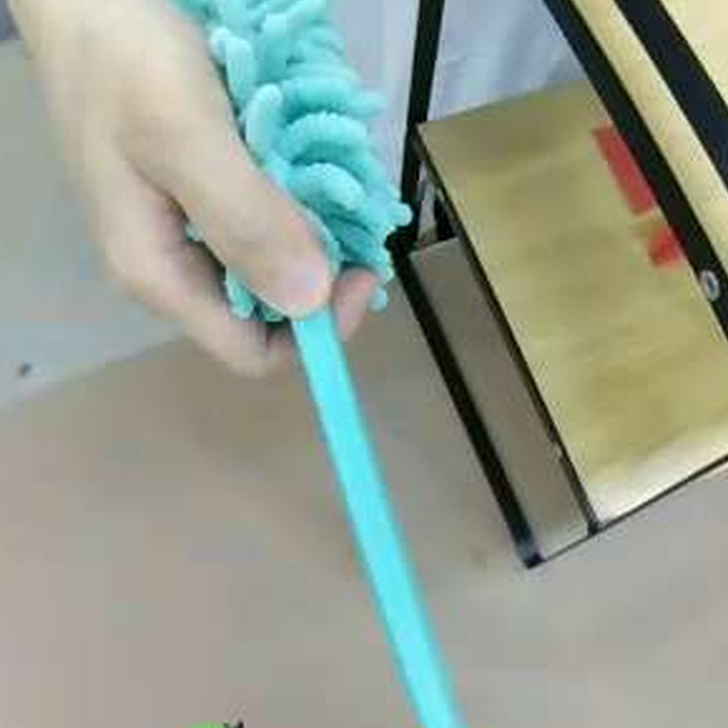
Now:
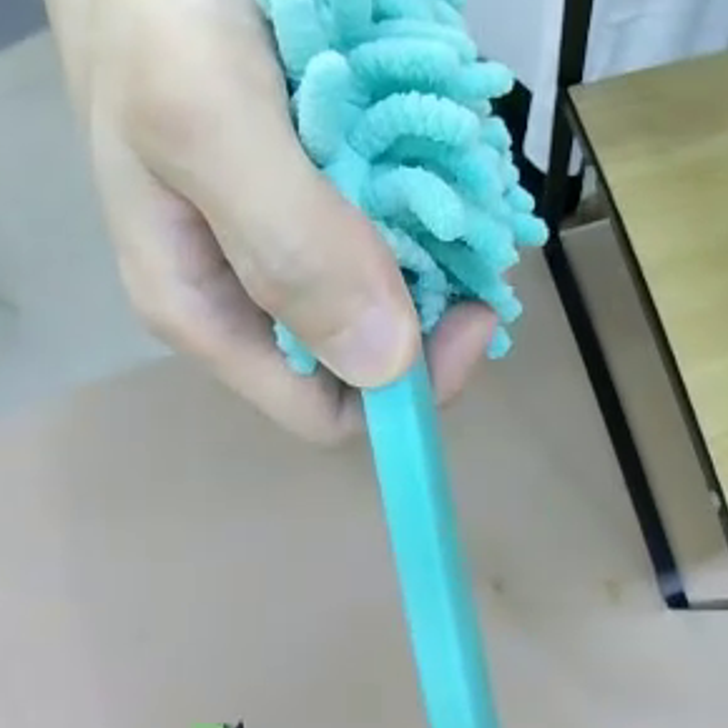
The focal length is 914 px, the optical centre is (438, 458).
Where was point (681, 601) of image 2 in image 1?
[536, 560]
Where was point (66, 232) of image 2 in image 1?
out of view
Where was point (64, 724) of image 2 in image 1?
out of view
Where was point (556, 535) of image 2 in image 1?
[424, 515]
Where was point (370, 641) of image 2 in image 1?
[268, 621]
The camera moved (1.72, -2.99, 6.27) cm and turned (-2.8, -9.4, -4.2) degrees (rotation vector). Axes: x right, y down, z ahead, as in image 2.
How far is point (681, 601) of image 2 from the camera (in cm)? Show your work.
Match in image 1: (536, 560)
Lens distortion: too large to triangulate
Estimated depth ≈ 44.6 cm
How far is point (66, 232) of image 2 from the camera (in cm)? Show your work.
Match in image 1: out of view, so can't triangulate
Estimated depth ≈ 151.9 cm
